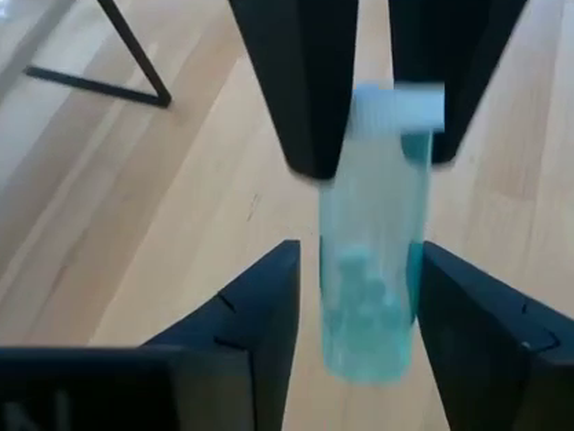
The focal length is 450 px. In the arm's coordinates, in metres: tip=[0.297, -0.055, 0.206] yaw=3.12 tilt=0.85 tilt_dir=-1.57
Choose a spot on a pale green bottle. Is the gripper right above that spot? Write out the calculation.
Pale green bottle: pixel (370, 274)
Spot straight below the gripper: (357, 265)
Gap right in the image ≈ 0.002 m
Gap up in the image ≈ -0.007 m
Image right, in the arm's axes = (cos(yaw), sin(yaw)) = (cos(3.12), sin(3.12)) = (-1.000, 0.022)
Image up, in the arm's axes = (-sin(yaw), cos(yaw)) = (-0.022, -1.000)
Move = gap right × image right + gap up × image up = 0.002 × (-1.000, 0.022) + (-0.007) × (-0.022, -1.000) = (-0.002, 0.007) m
New position = tip + move = (0.297, -0.055) + (-0.002, 0.007) = (0.295, -0.048) m
Length of the move = √((-0.002)² + 0.007²) = 0.007 m
Lined up (within 0.02 m)? 0.007 < 0.02, so yes
